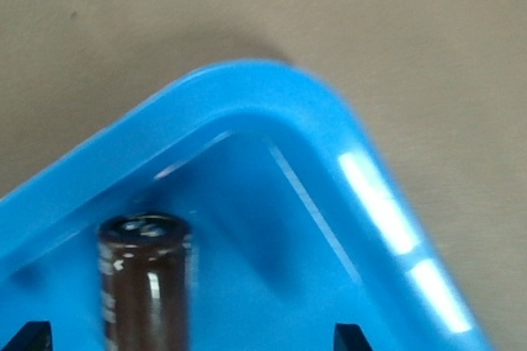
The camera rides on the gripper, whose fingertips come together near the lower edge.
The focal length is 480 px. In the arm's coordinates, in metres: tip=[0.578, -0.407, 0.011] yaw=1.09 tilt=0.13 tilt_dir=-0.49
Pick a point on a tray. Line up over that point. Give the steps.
Tray: at (366, 189)
Going straight down, the gripper lands at: (193, 349)
Offset right in the picture: about 0.050 m
Offset up in the picture: about 0.061 m
Picture right, in the arm's axes = (cos(yaw), sin(yaw)) = (cos(1.09), sin(1.09)) = (0.462, 0.887)
Picture up, in the arm's axes = (-sin(yaw), cos(yaw)) = (-0.887, 0.462)
Move = offset right * picture right + offset up * picture up = 0.050 * (0.462, 0.887) + 0.061 * (-0.887, 0.462) = (-0.031, 0.073) m
New position = tip + move = (0.578, -0.407) + (-0.031, 0.073) = (0.547, -0.334) m
Length of the move = sqrt((-0.031)^2 + 0.073^2) = 0.079 m
Lined up before the move (within 0.02 m)? 0.079 >= 0.02, so no
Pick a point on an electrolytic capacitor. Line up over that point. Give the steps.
Electrolytic capacitor: at (145, 312)
Going straight down, the gripper lands at: (193, 349)
Offset right in the picture: about -0.012 m
Offset up in the picture: about 0.024 m
Picture right, in the arm's axes = (cos(yaw), sin(yaw)) = (cos(1.09), sin(1.09)) = (0.462, 0.887)
Picture up, in the arm's axes = (-sin(yaw), cos(yaw)) = (-0.887, 0.462)
Move = offset right * picture right + offset up * picture up = -0.012 * (0.462, 0.887) + 0.024 * (-0.887, 0.462) = (-0.027, 0.000) m
New position = tip + move = (0.578, -0.407) + (-0.027, 0.000) = (0.551, -0.407) m
Length of the move = sqrt((-0.027)^2 + 0.000^2) = 0.027 m
Lined up before the move (within 0.02 m)? 0.027 >= 0.02, so no
